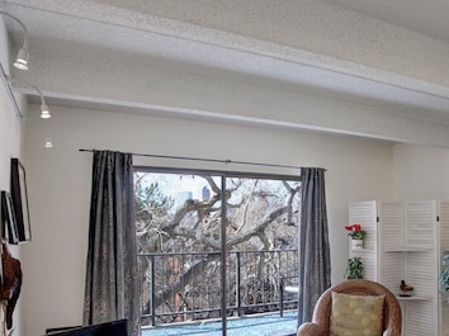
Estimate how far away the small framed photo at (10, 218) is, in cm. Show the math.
Edges: (1, 191), (14, 245)
Real span ≈ 31.6 cm
Span in the image = sqrt((14 - 1)^2 + (245 - 191)^2) = 56 px
Focal length ≈ 400 px
Distance = focal length * real span / span in the image = 400 * 31.6 / 56 = 225.7 cm
